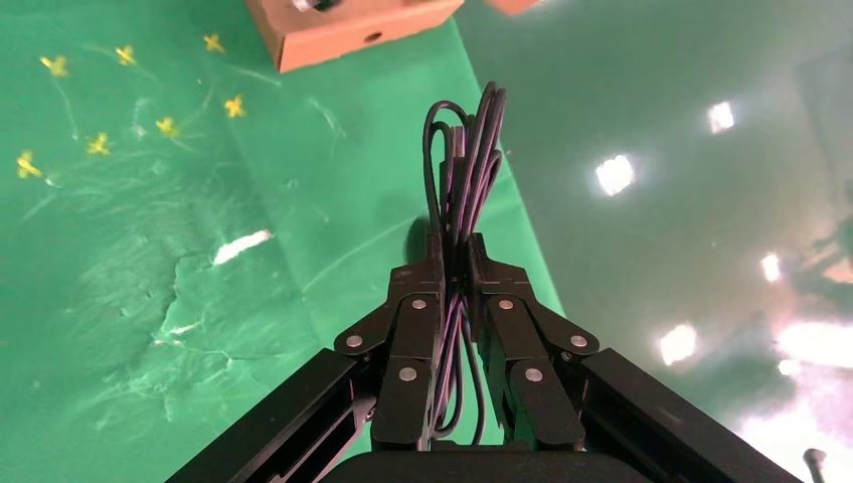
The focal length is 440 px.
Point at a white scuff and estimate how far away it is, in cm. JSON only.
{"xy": [232, 249], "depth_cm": 34.7}
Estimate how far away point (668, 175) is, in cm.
60.7
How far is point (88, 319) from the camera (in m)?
0.303
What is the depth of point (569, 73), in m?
0.532
